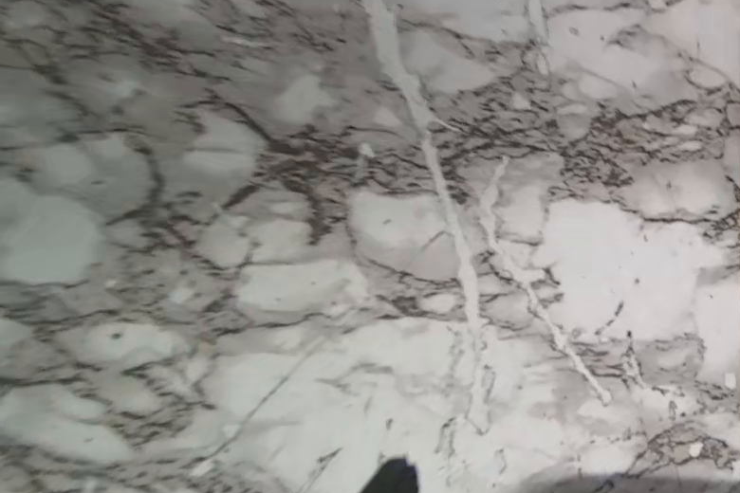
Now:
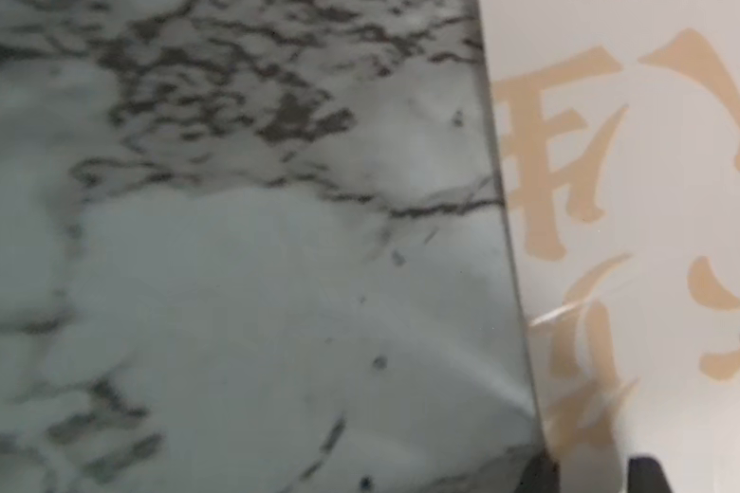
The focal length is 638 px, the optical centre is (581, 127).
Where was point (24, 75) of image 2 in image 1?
[539, 156]
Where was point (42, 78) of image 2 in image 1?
[544, 157]
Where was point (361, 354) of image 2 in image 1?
[631, 276]
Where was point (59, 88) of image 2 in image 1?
[548, 161]
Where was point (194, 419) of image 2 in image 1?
[573, 290]
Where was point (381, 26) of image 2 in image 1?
[643, 146]
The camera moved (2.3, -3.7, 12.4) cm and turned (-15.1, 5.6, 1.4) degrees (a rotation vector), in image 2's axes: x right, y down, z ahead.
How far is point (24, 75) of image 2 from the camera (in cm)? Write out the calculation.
In image 1: (539, 156)
Lens distortion: small
Without the rotation = (539, 156) rotated by (15.1, -5.6, -1.4) degrees = (472, -13)
Shift in x = 472 − 24 = 448 px
Pixels from centre = 472 − 581 = -109 px
Depth = (focal length × move right − pixels from centre × move ahead) ÷ shift = (638 × 2.3 − (-109) × 12.4) ÷ 448 = (1467.4 − (-1351.6)) ÷ 448 = 2819 ÷ 448 = 6.3 cm
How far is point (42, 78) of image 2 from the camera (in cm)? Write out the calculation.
In image 1: (544, 157)
Lens distortion: small
Without the rotation = (544, 157) rotated by (15.1, -5.6, -1.4) degrees = (478, -12)
Shift in x = 478 − 42 = 436 px
Pixels from centre = 478 − 581 = -103 px
Depth = (focal length × move right − pixels from centre × move ahead) ÷ shift = (638 × 2.3 − (-103) × 12.4) ÷ 436 = (1467.4 − (-1277.2)) ÷ 436 = 2744.6 ÷ 436 = 6.3 cm
